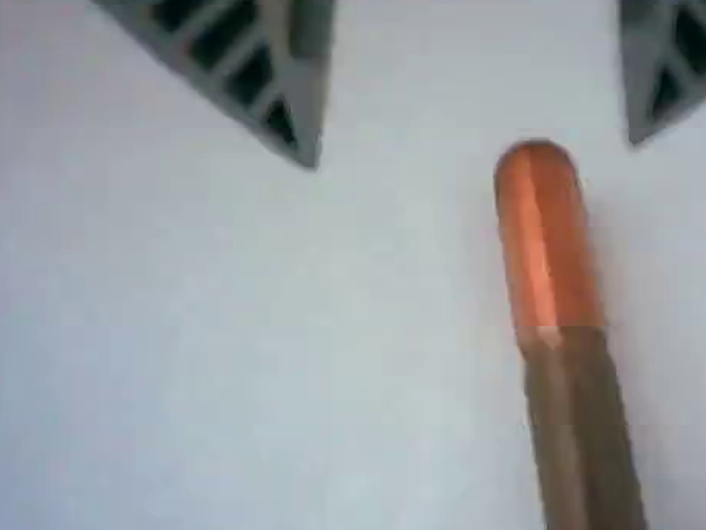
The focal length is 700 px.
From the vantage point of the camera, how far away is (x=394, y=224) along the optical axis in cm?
19.0

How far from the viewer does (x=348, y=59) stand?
0.170 m

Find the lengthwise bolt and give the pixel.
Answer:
(560, 368)

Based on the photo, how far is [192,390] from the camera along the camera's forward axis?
0.215 meters

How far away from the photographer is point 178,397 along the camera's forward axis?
216mm

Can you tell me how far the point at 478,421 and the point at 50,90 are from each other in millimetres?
150

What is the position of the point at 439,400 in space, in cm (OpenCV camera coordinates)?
(2.7, 4.2, 21.3)

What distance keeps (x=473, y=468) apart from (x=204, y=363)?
0.090m

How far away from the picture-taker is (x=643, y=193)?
18.5cm

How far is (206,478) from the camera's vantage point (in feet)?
0.736

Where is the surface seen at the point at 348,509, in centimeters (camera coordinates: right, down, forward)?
(-0.1, 7.9, 22.4)

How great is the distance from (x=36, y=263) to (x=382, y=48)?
111mm

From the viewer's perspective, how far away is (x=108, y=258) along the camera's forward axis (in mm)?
197

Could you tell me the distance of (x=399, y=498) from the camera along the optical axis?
0.729 feet

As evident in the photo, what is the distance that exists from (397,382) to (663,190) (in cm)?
9.3
